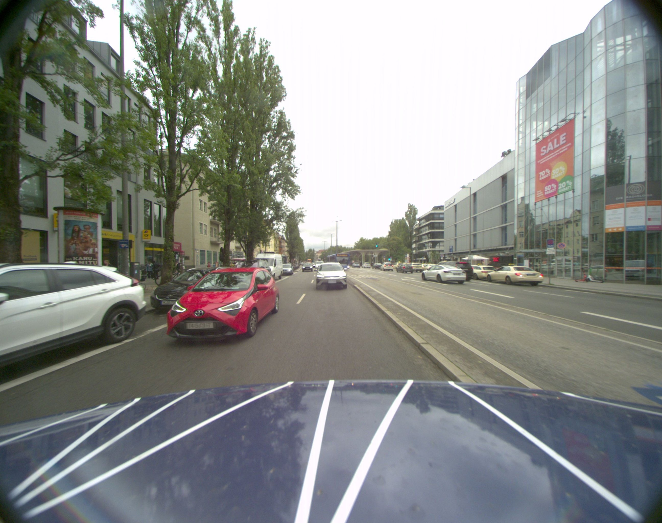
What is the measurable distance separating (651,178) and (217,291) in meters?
35.6

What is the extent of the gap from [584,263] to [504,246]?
1997 cm

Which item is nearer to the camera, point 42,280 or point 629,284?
point 42,280

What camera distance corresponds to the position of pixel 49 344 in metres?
3.59

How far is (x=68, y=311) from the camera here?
391 centimetres

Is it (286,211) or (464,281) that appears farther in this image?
(286,211)

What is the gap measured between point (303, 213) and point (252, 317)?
25288 millimetres

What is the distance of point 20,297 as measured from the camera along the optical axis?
3704 mm

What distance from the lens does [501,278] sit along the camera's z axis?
60.4 feet

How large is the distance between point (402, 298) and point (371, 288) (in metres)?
3.45

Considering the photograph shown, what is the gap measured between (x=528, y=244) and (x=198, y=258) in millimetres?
46701

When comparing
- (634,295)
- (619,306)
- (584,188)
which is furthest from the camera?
(584,188)

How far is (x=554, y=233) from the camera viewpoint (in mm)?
24663

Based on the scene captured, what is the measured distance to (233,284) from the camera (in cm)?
643

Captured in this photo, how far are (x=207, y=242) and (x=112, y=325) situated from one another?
4063cm

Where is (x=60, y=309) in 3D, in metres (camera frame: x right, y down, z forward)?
(-4.42, 0.73, 3.78)

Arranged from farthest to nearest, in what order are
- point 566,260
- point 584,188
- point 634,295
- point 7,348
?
point 566,260
point 584,188
point 634,295
point 7,348

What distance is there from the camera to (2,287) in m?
3.28

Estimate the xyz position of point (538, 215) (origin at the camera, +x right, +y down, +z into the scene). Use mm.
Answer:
(23516, -5501, 26502)

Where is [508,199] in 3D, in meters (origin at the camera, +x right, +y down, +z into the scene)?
(30.93, -11.40, 40.79)

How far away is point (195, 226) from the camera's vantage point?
36673mm

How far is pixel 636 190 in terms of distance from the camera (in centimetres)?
1804

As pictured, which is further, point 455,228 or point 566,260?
point 455,228
